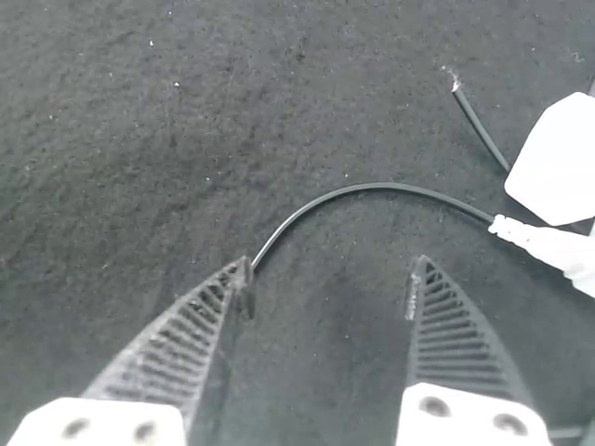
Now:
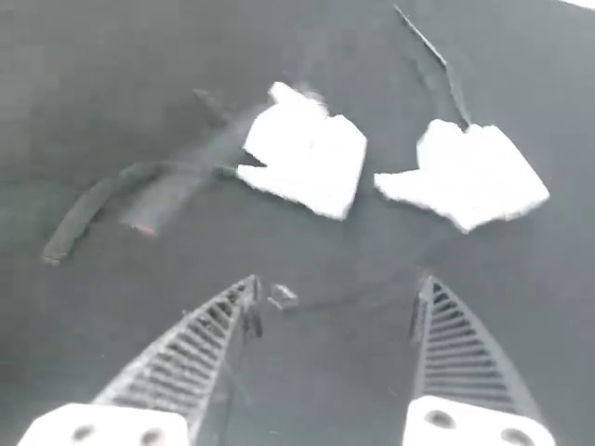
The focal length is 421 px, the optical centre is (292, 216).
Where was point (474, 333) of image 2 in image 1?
on the gripper
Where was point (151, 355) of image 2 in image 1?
on the gripper
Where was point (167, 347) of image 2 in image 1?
on the gripper
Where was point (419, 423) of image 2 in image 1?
on the gripper
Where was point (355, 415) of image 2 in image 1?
out of view
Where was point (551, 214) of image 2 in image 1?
out of view
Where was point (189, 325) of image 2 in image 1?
on the gripper
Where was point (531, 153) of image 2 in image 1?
out of view
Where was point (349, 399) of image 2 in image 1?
out of view
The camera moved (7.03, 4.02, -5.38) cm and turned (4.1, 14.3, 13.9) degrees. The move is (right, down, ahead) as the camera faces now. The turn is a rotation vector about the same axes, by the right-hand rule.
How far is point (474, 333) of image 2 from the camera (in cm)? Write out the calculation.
Same point in image 1: it moves with the camera, so can't triangulate
Estimated depth ≈ 9.9 cm
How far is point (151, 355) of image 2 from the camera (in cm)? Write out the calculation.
Same point in image 1: it moves with the camera, so can't triangulate
Estimated depth ≈ 9.1 cm
